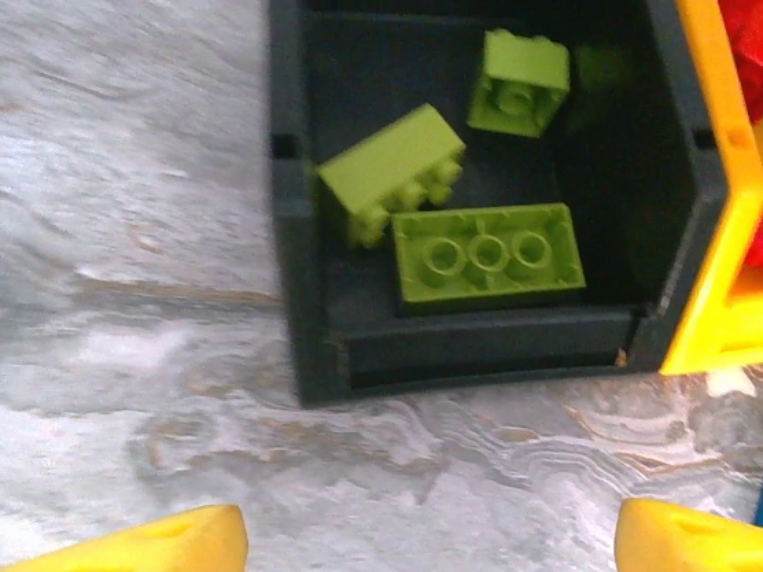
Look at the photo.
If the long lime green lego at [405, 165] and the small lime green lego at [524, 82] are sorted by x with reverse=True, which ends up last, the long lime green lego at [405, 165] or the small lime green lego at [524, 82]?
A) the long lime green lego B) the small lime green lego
A

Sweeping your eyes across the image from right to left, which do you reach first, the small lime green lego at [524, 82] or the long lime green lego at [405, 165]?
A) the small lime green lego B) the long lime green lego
A

